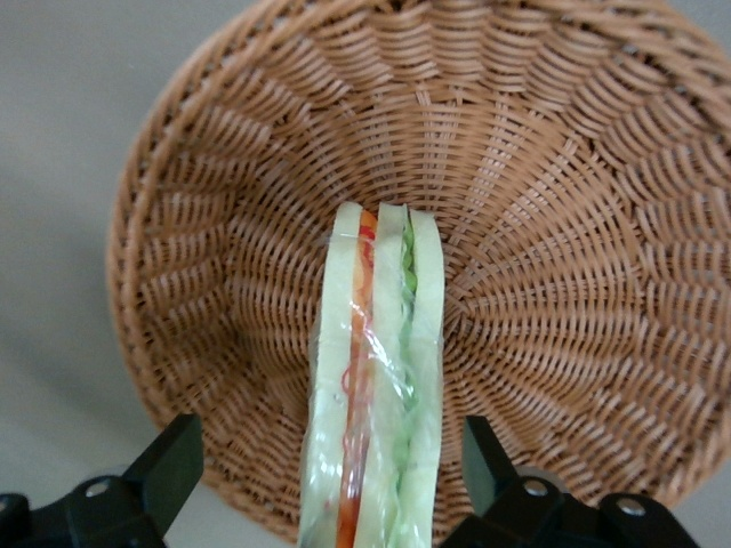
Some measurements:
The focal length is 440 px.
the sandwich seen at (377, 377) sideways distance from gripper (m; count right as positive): 0.015
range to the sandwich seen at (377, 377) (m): 0.164
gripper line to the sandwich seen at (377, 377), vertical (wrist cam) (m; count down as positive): -0.016
